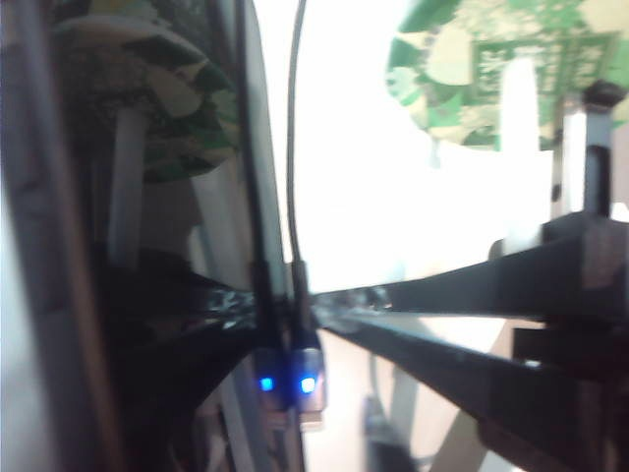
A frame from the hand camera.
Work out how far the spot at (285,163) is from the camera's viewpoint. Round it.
The camera is 14 cm from the spot at (285,163).
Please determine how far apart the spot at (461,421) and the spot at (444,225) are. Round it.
Roughly 10 cm in a straight line.
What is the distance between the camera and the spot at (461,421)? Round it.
The spot at (461,421) sits about 23 cm away.
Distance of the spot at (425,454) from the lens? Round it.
20 cm from the camera.
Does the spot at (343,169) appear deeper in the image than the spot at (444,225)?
No
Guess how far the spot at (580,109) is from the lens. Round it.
Around 15 cm.
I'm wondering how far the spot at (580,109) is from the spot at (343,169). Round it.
Close to 8 cm.
